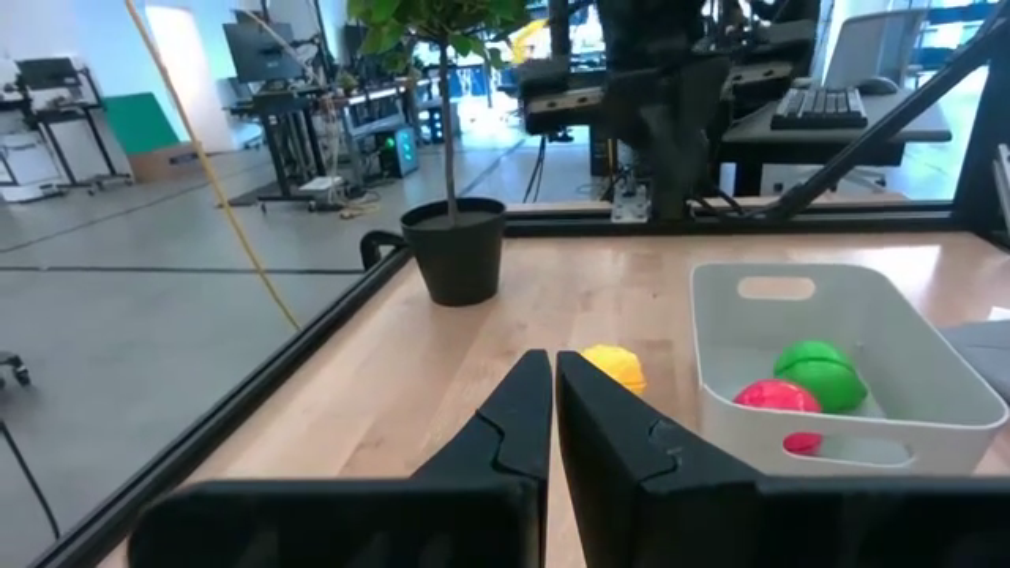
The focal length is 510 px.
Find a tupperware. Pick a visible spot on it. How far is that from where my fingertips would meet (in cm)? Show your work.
Where the fingertips would meet: at (556, 378), depth ≈ 11.0 cm
Tupperware: at (931, 387), depth ≈ 31.0 cm
Forward = object depth − fingertip depth = 31.0 − 11.0 = 20.0 cm
Right of the fingertips ≈ 25.0 cm
Down from the fingertips ≈ 4.1 cm
Distance = √(forward² + right² + down²) = √(20.0² + 25.0² + 4.1²) = 32.3 cm
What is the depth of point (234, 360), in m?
2.246
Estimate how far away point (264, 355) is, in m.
2.257
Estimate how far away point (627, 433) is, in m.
0.070
